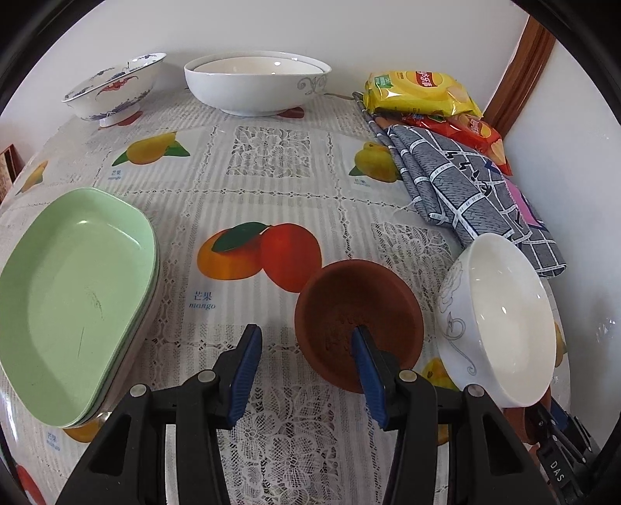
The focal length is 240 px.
Compute the depth difference, the point at (x=137, y=107) minus the point at (x=335, y=326). Round it.
10 centimeters
How far is the point at (x=483, y=280) from where the picture was taken? Round it.
14 centimeters
Distance, the point at (x=279, y=138) to the point at (x=483, y=280)? Round it.
23 centimeters
Now find how far the point at (x=335, y=326) is from the point at (x=137, y=107). Round it.
41 centimeters
